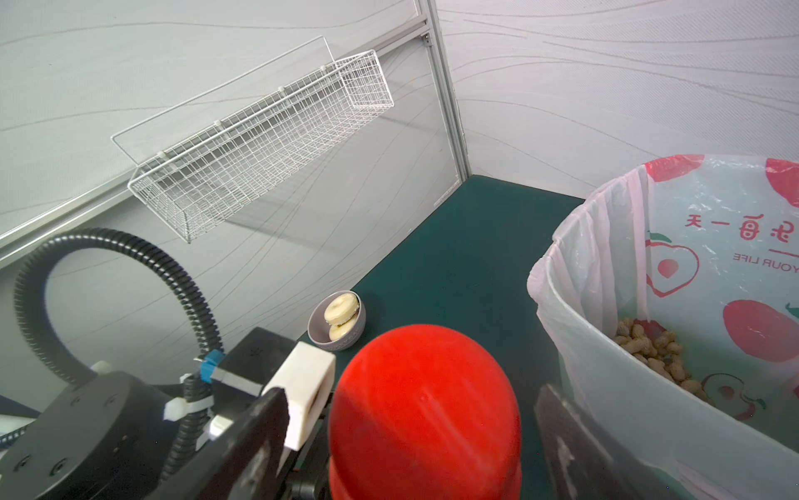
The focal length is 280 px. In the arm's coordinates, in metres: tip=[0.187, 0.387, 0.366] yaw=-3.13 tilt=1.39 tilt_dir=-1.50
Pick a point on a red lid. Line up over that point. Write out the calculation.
Red lid: pixel (426, 407)
Going straight down, the gripper lands at: (411, 403)
Error right in the image ≈ 0.007 m
Error up in the image ≈ -0.003 m
Image right, in the arm's axes = (cos(yaw), sin(yaw)) = (cos(-3.13), sin(-3.13)) = (-1.000, -0.012)
Image up, in the arm's axes = (-sin(yaw), cos(yaw)) = (0.012, -1.000)
Move = error right × image right + error up × image up = 0.007 × (-1.000, -0.012) + (-0.003) × (0.012, -1.000) = (-0.007, 0.003) m
Target = tip + move = (0.187, 0.387) + (-0.007, 0.003) = (0.180, 0.390) m
Distance to move = √((-0.007)² + 0.003²) = 0.008 m
Lined up before the move (within 0.02 m)? 0.008 < 0.02, so yes
